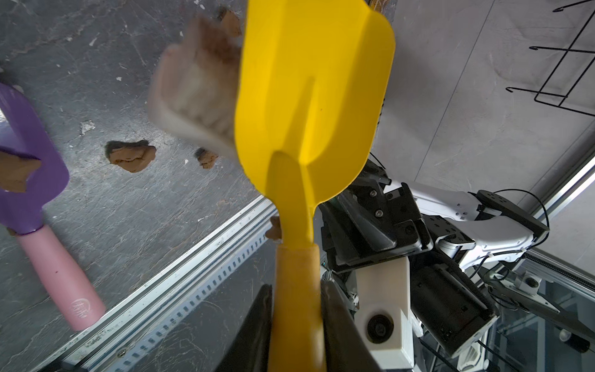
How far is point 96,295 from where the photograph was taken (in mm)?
204

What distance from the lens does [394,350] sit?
13.0 centimetres

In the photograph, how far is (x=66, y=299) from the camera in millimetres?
181

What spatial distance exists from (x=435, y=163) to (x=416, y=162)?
55mm

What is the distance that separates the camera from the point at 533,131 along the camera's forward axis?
0.507 metres

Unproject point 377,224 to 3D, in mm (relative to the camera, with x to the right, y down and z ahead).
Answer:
(63, 28, 165)

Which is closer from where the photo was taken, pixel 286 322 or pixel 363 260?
pixel 286 322

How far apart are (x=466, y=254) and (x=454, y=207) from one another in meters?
0.132

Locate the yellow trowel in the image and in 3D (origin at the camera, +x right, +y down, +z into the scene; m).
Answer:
(309, 95), at (0.006, -0.041, 0.100)

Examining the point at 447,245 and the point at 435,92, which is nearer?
the point at 447,245

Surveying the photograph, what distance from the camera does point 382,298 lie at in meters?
0.164

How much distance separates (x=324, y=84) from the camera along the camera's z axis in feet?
0.338

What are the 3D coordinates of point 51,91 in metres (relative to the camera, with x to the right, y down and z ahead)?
(-0.176, -0.063, 0.148)

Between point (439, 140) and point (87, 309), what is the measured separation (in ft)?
2.614

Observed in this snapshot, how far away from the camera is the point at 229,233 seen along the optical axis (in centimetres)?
36.0

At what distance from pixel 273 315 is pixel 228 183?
0.265m

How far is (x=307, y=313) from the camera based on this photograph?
67 millimetres

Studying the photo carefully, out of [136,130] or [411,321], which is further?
[136,130]
